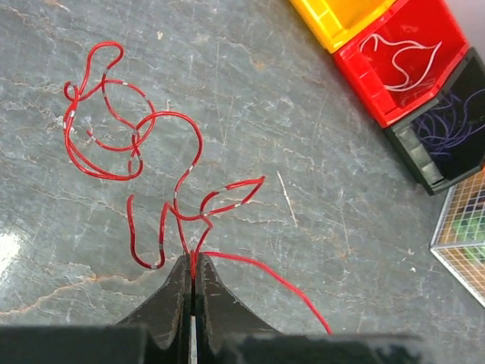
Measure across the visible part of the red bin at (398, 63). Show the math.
True size ≈ 12.1 cm
Edge pixels: (378, 19), (436, 95)
Size in pixels = sqrt((436 - 378)^2 + (95 - 19)^2) = 96 px
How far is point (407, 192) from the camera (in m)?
0.52
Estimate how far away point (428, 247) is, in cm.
51.8
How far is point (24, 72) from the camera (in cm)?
32.1
